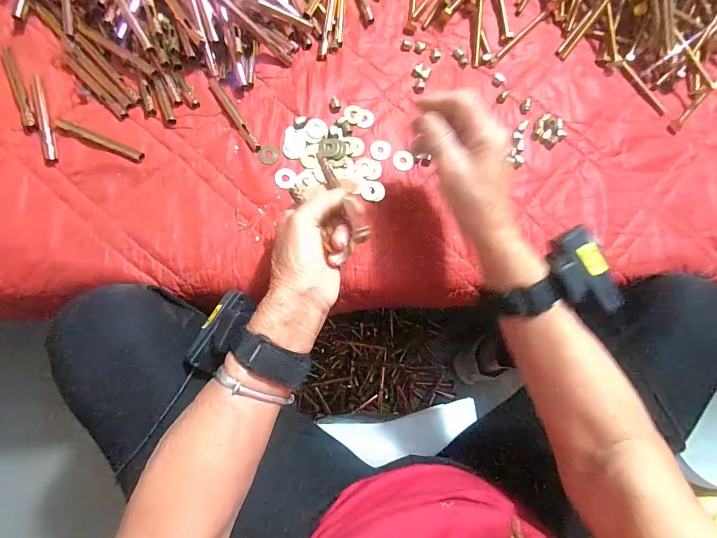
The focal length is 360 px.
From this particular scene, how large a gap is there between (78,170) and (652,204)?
2.054ft

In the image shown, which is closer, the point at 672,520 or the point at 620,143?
the point at 672,520

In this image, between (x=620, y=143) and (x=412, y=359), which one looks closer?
(x=620, y=143)

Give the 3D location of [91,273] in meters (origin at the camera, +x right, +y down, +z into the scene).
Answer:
(-0.251, 0.004, 0.338)

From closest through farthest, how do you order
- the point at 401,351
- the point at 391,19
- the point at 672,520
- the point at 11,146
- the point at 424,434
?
1. the point at 672,520
2. the point at 11,146
3. the point at 391,19
4. the point at 424,434
5. the point at 401,351

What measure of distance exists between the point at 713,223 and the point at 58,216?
711 mm

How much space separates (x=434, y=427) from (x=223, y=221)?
377 millimetres

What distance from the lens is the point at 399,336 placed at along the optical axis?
0.745 meters

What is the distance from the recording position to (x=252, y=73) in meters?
0.388

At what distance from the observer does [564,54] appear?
1.443 ft

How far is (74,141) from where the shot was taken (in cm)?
35.6

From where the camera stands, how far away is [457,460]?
0.465 meters

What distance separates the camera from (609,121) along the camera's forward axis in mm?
437

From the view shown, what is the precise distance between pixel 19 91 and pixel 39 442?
2.329 ft

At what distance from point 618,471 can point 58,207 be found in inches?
20.71

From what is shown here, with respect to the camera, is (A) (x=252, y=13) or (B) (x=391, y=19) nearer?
(A) (x=252, y=13)

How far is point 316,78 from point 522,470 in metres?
0.525

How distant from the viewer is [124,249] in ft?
1.140

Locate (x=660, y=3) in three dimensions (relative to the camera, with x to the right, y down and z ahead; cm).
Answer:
(34.9, -30.6, 41.5)

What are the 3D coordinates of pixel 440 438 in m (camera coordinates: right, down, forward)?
(0.109, 0.226, 0.478)

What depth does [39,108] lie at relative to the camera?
0.353 m

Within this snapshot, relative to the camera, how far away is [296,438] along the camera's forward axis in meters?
0.429

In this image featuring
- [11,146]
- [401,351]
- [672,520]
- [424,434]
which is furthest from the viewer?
[401,351]
